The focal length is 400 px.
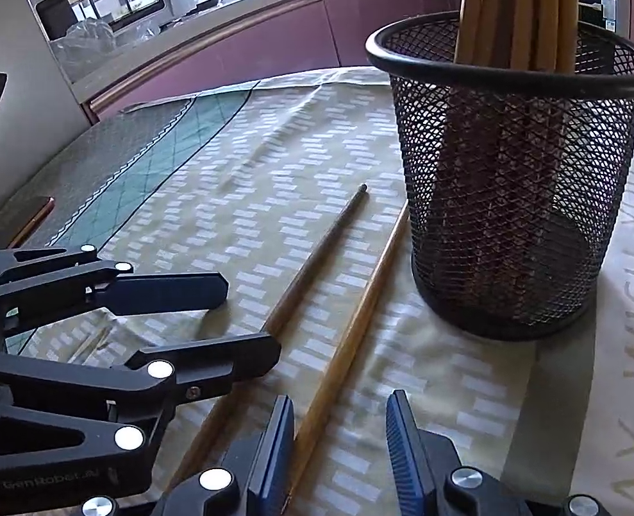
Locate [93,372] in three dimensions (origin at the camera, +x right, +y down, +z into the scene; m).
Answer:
(-0.064, 0.030, 0.095)

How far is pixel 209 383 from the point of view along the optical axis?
11.7 centimetres

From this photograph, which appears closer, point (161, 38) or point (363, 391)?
point (363, 391)

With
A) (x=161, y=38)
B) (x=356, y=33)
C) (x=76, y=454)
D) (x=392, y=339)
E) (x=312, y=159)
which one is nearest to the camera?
(x=76, y=454)

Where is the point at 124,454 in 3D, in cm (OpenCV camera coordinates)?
(-4.6, 4.4, 7.5)

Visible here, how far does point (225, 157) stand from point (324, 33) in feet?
3.04

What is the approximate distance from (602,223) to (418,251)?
69 millimetres

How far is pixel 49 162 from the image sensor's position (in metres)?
0.44

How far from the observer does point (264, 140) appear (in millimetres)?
287

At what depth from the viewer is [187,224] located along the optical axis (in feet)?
0.78

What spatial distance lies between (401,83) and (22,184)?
0.56 metres

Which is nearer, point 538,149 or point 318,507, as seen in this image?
point 538,149

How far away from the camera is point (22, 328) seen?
12.4cm

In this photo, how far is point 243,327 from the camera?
6.59 inches

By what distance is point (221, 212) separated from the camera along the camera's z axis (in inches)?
9.39

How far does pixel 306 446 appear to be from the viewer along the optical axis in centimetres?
11.9

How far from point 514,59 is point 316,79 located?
0.821 feet
